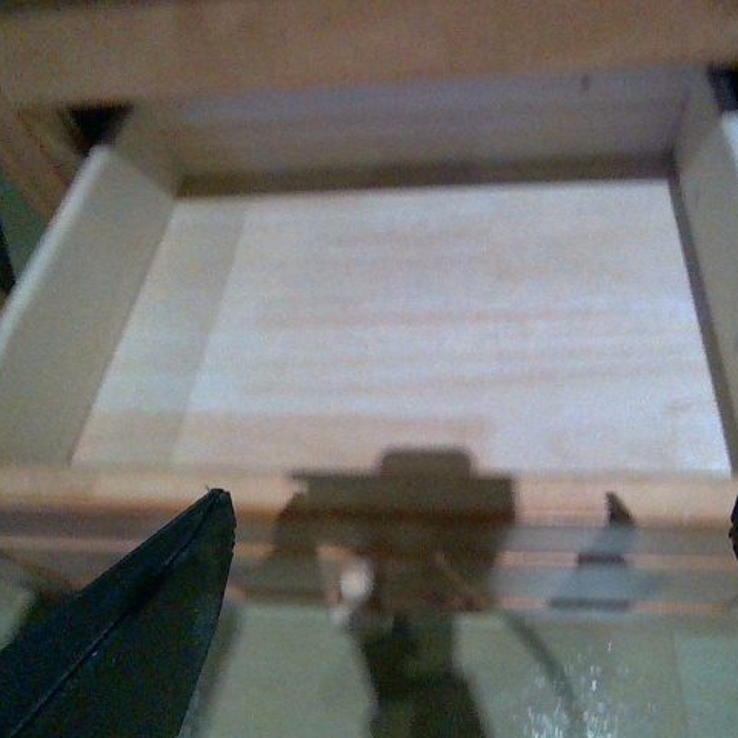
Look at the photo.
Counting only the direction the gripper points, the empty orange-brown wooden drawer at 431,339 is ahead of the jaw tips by 23 centimetres.
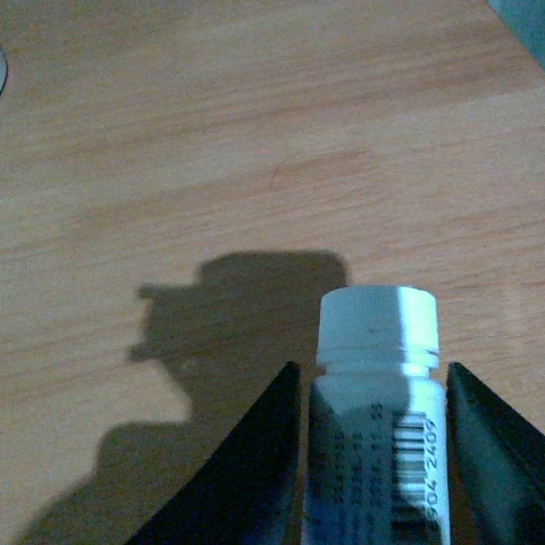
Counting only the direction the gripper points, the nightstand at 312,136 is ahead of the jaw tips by 10 centimetres.
